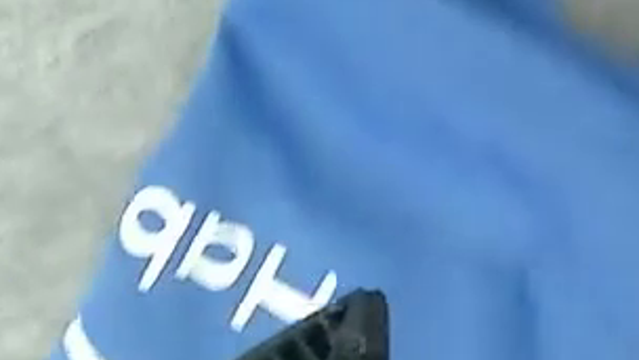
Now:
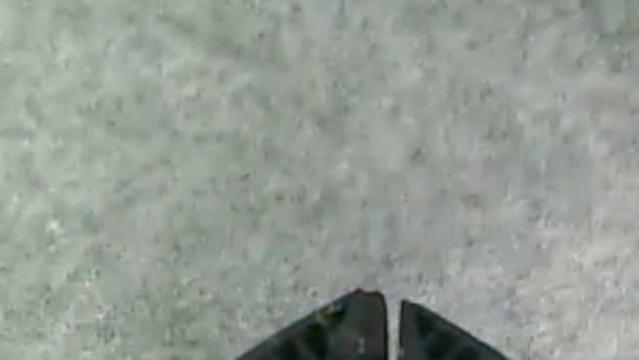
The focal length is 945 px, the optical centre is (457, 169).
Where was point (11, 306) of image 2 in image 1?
out of view
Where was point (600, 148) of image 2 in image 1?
out of view
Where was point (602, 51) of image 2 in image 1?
out of view
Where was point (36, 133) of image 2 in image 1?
out of view
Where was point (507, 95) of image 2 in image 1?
out of view
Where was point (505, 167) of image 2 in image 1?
out of view
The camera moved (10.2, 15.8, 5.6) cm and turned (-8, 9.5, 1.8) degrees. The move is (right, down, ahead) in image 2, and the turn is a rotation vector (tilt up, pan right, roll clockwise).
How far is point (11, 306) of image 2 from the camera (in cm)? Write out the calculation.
In image 1: out of view, so can't triangulate
Depth ≈ 23.2 cm
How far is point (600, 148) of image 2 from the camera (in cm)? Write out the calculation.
In image 1: out of view, so can't triangulate
Depth ≈ 23.6 cm
